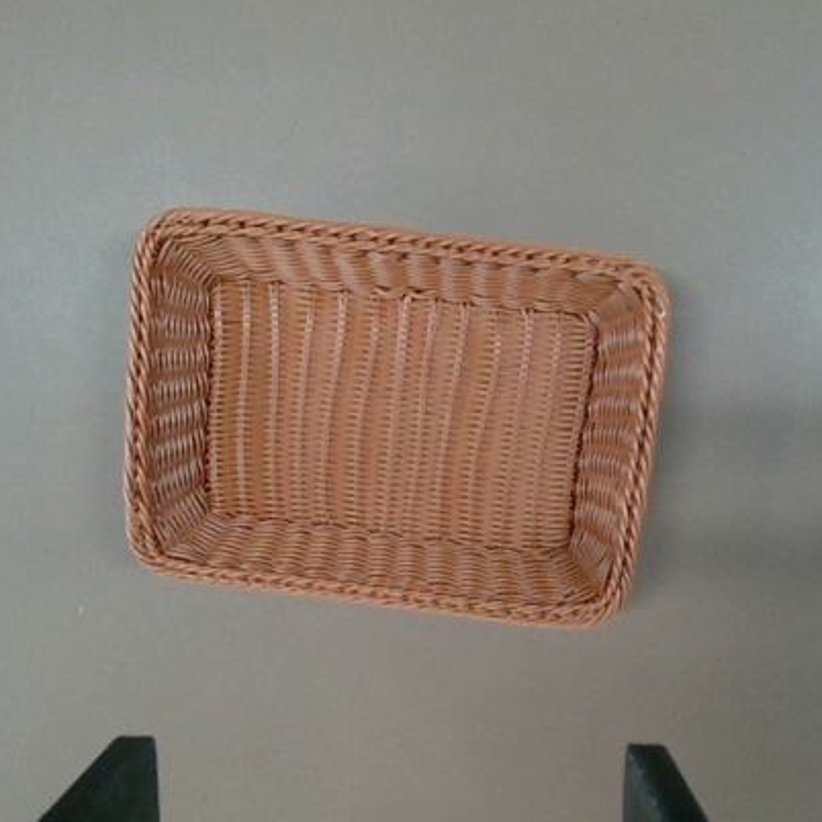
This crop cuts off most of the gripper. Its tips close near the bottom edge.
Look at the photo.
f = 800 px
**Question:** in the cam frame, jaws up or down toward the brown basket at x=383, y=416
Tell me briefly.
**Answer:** It's up.

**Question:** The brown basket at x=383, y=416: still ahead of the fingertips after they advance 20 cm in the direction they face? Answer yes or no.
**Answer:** Yes.

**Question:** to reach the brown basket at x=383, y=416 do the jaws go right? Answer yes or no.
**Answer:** No.

